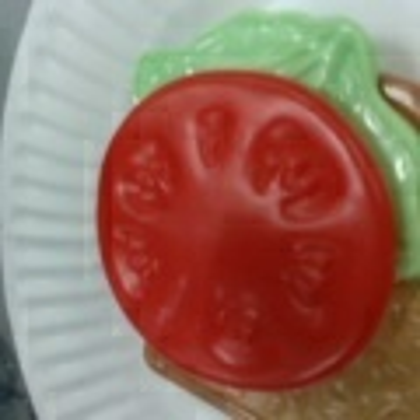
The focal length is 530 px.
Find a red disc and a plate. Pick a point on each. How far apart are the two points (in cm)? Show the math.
Red disc: at (246, 232), depth ≈ 10.5 cm
Plate: at (71, 89), depth ≈ 13.9 cm
Gap in the image plane ≈ 5.8 cm
Depth gap = 13.9 - 10.5 = 3.4 cm
Total distance = √(gap in the image plane² + depth gap²) = √(5.8² + 3.4²) = 6.7 cm
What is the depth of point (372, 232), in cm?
9.3
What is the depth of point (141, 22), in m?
0.129
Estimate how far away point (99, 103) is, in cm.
13.9
